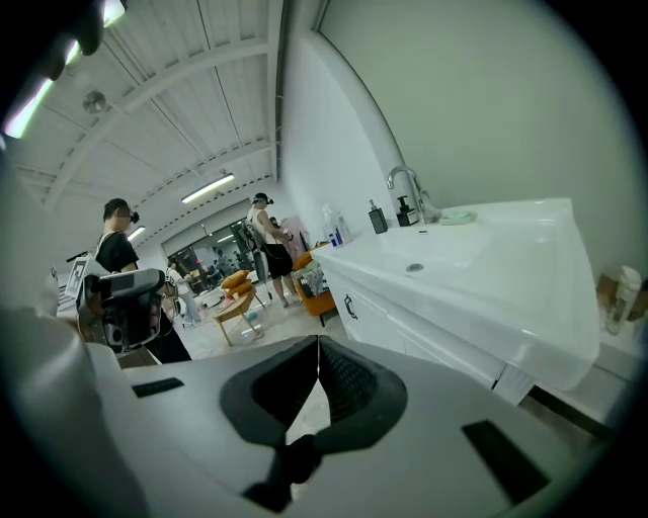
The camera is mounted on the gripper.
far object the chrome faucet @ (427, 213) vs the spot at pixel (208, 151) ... The spot at pixel (208, 151).
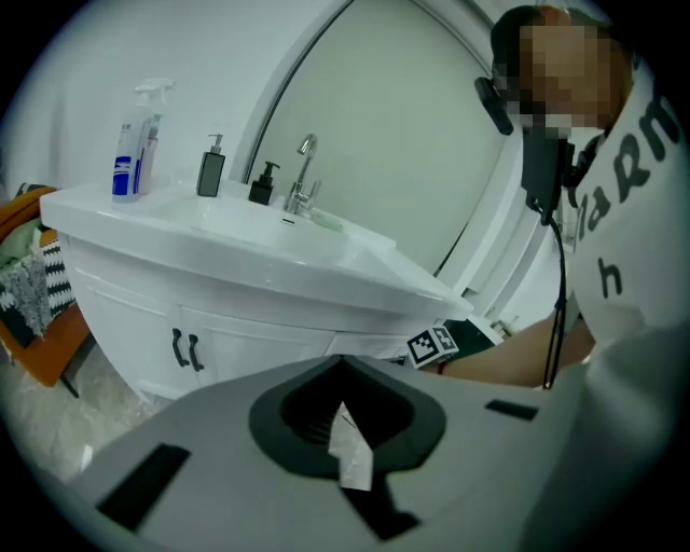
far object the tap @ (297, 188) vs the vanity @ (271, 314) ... The tap.
